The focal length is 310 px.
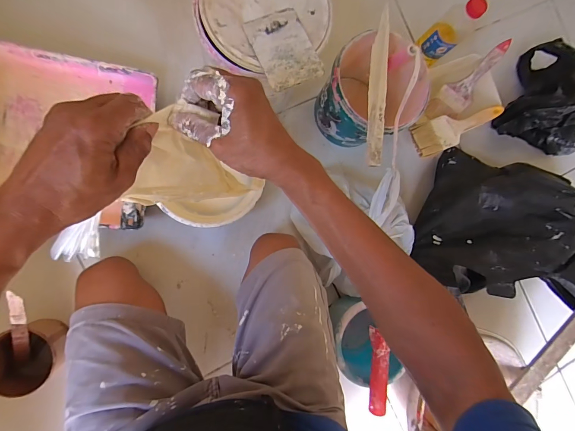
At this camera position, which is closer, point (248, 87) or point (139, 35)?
point (248, 87)

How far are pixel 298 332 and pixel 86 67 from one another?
569mm

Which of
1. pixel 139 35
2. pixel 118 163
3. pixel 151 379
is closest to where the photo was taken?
pixel 118 163

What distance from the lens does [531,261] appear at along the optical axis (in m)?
0.567

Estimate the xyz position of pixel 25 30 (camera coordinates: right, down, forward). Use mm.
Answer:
(-478, -338, 565)

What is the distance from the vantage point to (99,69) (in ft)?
1.752

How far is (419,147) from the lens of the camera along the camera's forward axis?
0.577m

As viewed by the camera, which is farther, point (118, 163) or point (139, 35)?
point (139, 35)

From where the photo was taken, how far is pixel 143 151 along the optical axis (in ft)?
0.834

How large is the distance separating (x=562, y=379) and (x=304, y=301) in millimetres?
1318

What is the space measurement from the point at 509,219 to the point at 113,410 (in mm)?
705

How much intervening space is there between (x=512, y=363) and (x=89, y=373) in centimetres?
67.1

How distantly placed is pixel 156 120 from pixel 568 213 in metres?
0.709

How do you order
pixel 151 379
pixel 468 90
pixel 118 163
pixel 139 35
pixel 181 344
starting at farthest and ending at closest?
pixel 468 90
pixel 139 35
pixel 181 344
pixel 151 379
pixel 118 163

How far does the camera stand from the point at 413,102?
1.766ft

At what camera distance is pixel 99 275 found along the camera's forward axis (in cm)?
47.9

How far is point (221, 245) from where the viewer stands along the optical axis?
0.607 m

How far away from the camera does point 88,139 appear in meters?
0.210

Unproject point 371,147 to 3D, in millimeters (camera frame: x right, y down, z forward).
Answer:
(131, -106, 482)

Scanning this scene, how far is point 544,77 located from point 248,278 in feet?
2.617

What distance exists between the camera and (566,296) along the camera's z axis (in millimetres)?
576

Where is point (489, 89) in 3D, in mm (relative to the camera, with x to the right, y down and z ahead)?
(417, -261, 638)
